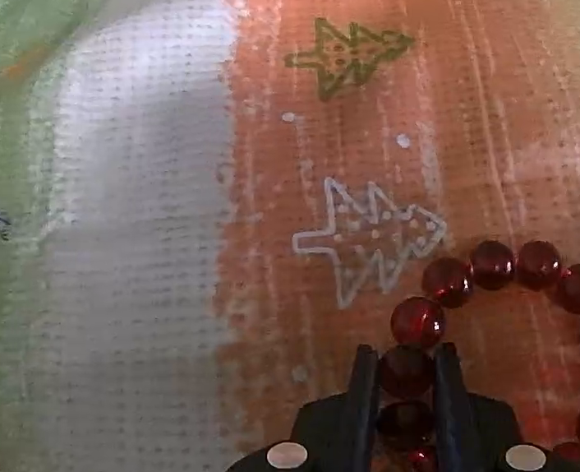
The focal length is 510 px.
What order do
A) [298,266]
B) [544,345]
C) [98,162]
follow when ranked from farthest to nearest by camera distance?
[98,162]
[298,266]
[544,345]

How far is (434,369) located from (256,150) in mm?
83

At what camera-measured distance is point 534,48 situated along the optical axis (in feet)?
0.486

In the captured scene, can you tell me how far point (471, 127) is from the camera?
0.466ft

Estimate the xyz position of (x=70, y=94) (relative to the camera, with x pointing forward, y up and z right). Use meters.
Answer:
(0.175, 0.052, -0.086)

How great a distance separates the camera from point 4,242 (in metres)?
0.158

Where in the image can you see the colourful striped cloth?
[149, 159]

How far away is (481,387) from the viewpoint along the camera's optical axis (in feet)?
0.381

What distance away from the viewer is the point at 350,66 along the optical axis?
15.9cm

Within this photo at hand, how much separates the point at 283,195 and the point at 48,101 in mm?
106

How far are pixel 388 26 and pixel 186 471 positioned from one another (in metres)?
0.152

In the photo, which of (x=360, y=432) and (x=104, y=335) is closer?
(x=360, y=432)

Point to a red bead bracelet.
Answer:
(561, 322)

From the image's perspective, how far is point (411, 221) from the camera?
136mm

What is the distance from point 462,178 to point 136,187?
3.92 inches

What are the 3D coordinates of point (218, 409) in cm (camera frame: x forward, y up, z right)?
(12.5, -4.4, -2.0)

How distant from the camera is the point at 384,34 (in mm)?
162

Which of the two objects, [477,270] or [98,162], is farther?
[98,162]

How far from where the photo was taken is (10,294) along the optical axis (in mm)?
150
